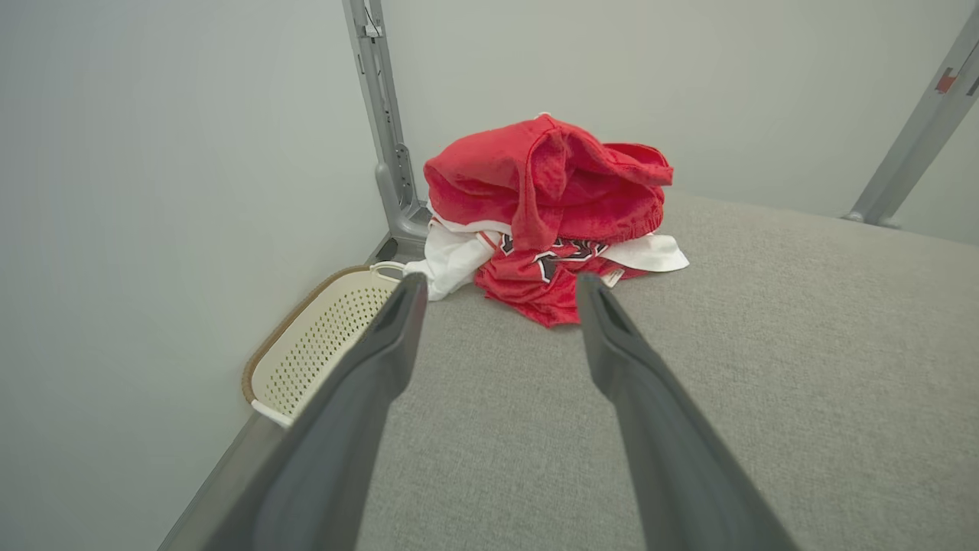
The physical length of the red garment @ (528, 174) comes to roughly 19.9 centimeters.
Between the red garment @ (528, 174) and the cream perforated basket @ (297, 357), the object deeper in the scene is the cream perforated basket.
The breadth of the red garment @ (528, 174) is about 9.8 centimeters.
